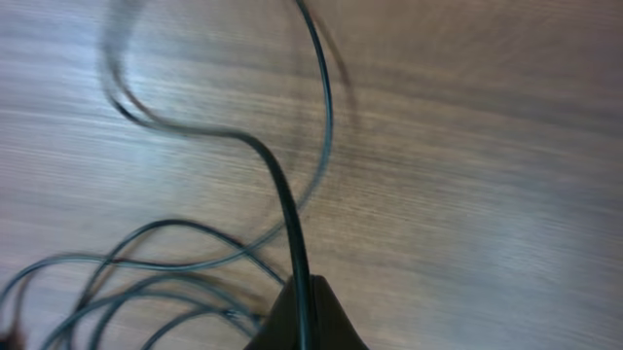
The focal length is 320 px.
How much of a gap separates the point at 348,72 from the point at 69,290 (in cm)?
22.5

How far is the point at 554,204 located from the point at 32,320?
13.24 inches

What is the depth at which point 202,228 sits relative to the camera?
19.6cm

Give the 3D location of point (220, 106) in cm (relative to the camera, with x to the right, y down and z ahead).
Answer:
(-5.3, -4.1, 19.1)

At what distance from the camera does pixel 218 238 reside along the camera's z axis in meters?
0.196

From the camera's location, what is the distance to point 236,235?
7.69 inches

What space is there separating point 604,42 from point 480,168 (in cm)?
9.7

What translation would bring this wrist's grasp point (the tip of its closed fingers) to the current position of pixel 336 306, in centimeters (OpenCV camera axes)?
(0.6, -0.5, -2.4)

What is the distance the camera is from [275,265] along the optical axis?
19.5cm

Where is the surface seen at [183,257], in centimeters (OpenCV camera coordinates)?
(-7.9, 5.2, 19.8)

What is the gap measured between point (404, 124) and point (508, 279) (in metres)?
0.113

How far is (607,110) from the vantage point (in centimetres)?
18.0

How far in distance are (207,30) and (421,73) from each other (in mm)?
129

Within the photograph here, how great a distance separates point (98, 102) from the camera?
0.194m

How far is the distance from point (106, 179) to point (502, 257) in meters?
0.248

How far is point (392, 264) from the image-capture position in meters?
0.192

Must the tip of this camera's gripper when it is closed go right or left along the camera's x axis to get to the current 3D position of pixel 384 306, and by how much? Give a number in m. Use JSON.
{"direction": "right", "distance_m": 0.047}

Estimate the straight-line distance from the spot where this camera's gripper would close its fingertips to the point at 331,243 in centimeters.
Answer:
9.9

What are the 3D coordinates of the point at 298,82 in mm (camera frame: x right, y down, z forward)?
(-6, -55, 187)

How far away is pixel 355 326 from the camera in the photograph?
195 mm

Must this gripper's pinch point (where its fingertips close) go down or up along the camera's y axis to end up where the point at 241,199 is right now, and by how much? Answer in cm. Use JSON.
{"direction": "up", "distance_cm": 1.9}

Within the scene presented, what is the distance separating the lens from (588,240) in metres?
0.185
